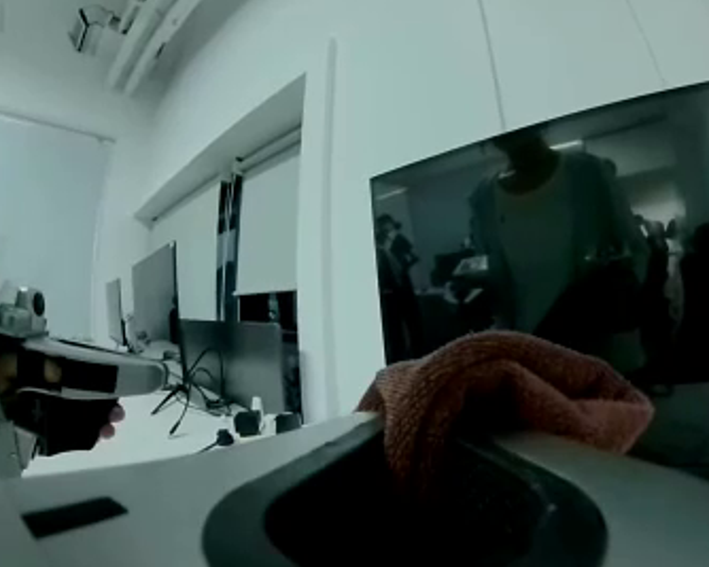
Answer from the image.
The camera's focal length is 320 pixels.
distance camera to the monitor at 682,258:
18.0 centimeters
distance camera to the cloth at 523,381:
8.7 centimeters
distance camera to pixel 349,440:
9.4 centimeters
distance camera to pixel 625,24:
34.9 centimeters
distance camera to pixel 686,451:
17.6 centimeters
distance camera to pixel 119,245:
229.5 centimeters
